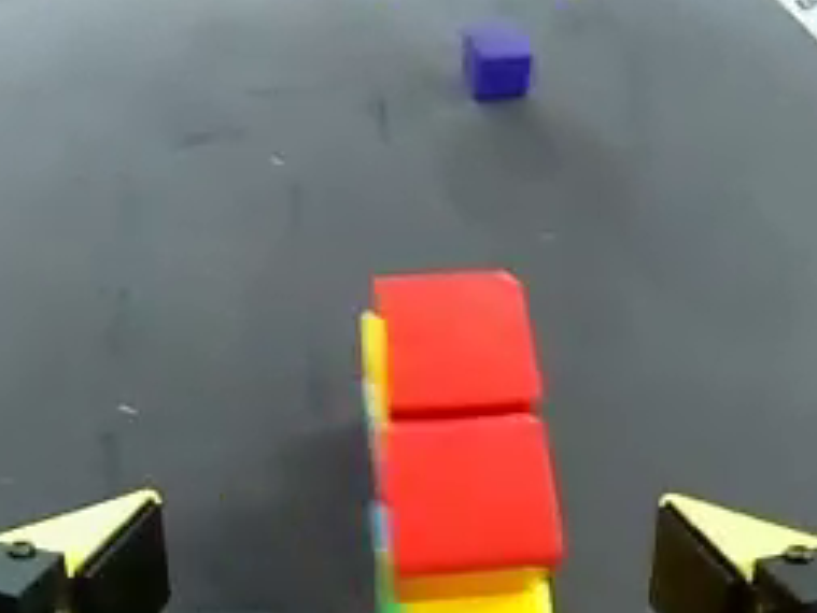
How wide is the top red cube seen at x=456, y=330, so I know how far to open the claw?

To grasp the top red cube seen at x=456, y=330, the gripper must open about 2.9 centimeters.

Looking at this photo, what's the depth of the purple cube seen at x=492, y=50?

The z-distance from the camera to the purple cube seen at x=492, y=50 is 34.9 centimeters.

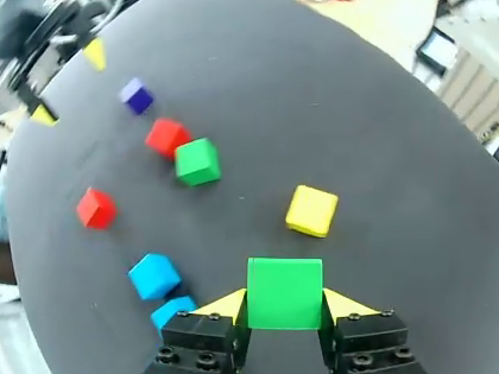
How wide is the yellow cube seen at x=313, y=207, so I know how far to open the claw?

To grasp the yellow cube seen at x=313, y=207, the gripper must open about 3.3 centimeters.

Looking at this photo, what's the depth of the blue cube seen at x=155, y=276?

The z-distance from the camera to the blue cube seen at x=155, y=276 is 18.4 centimeters.

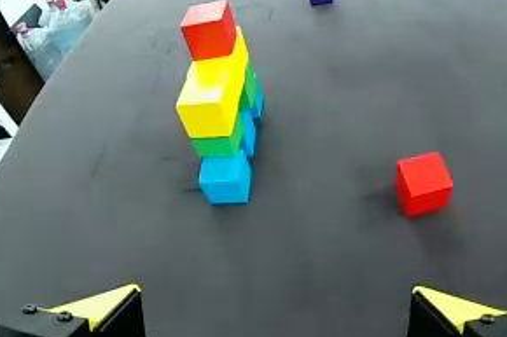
Looking at this photo, what's the depth of the blue cube seen at x=224, y=175?

The z-distance from the camera to the blue cube seen at x=224, y=175 is 25.9 centimeters.

